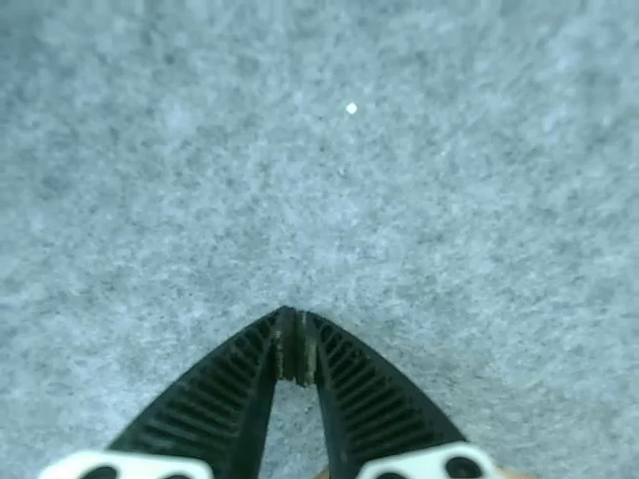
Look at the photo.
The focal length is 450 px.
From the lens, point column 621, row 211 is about 4.1 in away.
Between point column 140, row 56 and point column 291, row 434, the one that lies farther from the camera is point column 291, row 434.
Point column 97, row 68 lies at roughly 3.6 in from the camera.
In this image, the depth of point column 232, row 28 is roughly 3.4 in.
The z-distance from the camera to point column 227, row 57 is 3.5 in.
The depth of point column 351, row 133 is 3.7 in.
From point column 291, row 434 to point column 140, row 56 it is 4.2 in.
